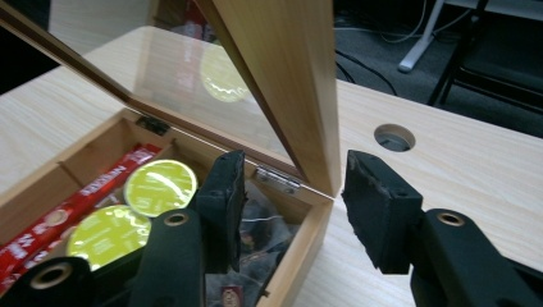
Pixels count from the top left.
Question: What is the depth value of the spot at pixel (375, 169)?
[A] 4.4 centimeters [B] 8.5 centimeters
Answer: B

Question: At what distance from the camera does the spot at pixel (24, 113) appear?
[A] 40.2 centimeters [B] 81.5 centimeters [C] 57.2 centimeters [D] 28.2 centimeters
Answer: A

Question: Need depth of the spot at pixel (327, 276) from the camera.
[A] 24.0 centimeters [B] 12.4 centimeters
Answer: A

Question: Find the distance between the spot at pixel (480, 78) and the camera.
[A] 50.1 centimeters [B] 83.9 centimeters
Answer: B

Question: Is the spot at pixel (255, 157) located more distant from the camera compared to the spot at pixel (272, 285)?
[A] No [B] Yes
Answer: B

